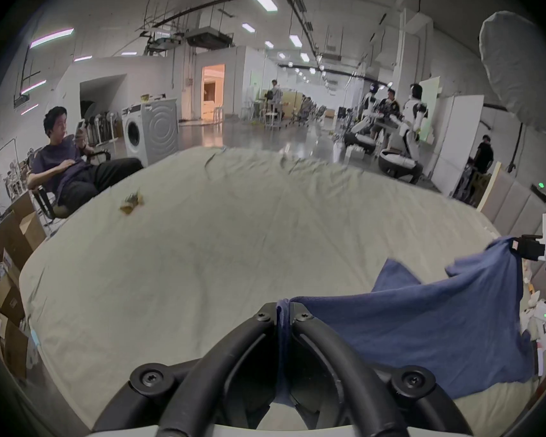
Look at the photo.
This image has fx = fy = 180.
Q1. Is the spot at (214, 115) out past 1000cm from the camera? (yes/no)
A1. no

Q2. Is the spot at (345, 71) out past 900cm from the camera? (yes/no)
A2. no

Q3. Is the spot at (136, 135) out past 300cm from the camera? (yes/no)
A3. no

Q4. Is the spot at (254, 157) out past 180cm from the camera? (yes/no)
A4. no

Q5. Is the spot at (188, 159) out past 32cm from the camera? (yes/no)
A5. yes

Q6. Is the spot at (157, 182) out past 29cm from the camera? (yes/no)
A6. yes

